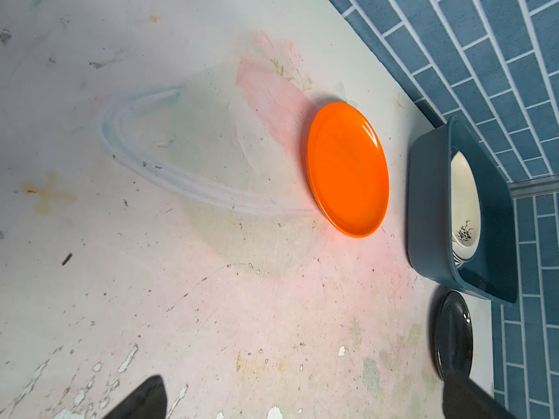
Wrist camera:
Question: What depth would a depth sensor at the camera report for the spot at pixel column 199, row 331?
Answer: 0.218 m

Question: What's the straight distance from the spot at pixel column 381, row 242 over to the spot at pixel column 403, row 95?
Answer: 0.256 m

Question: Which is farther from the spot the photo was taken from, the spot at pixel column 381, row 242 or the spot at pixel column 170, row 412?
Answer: The spot at pixel column 381, row 242

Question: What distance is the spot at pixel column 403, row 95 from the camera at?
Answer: 0.476 m

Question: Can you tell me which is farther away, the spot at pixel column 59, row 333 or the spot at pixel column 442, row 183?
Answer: The spot at pixel column 442, row 183

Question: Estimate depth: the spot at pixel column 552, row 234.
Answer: 0.636 m

